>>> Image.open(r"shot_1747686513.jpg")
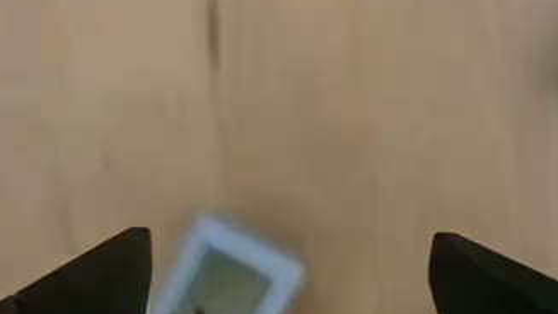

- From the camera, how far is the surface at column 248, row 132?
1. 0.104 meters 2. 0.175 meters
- 2. 0.175 meters
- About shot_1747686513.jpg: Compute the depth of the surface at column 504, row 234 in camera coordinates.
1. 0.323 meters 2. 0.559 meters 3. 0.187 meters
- 3. 0.187 meters
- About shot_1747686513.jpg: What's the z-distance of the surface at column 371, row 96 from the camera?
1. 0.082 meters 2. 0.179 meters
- 2. 0.179 meters
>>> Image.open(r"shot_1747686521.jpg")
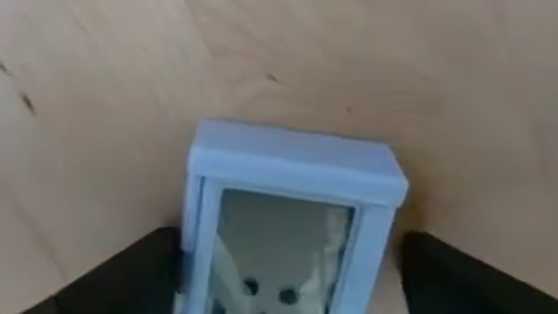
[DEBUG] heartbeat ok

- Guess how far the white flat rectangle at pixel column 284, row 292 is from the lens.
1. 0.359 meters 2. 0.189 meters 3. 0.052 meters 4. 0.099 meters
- 4. 0.099 meters
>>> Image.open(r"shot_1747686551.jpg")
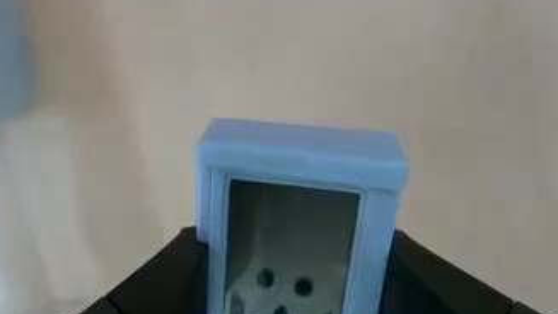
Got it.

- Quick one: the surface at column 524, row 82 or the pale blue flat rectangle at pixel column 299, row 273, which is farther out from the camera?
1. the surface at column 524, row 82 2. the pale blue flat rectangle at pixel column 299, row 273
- 1. the surface at column 524, row 82
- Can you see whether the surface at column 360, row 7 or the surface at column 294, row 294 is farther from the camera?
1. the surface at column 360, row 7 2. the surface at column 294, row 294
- 1. the surface at column 360, row 7
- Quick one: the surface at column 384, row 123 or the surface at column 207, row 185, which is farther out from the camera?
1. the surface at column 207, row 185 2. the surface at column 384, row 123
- 2. the surface at column 384, row 123
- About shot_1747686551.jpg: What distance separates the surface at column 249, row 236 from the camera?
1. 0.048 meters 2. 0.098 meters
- 2. 0.098 meters
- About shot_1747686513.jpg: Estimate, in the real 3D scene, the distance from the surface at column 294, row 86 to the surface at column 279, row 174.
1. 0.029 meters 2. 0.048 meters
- 1. 0.029 meters
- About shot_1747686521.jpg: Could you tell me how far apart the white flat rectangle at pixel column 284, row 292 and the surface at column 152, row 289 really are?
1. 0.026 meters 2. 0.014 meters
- 1. 0.026 meters
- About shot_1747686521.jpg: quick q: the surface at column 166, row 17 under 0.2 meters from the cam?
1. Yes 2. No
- 1. Yes
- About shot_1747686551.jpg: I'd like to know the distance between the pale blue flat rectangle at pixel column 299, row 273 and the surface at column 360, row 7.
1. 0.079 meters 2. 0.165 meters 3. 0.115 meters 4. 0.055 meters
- 2. 0.165 meters
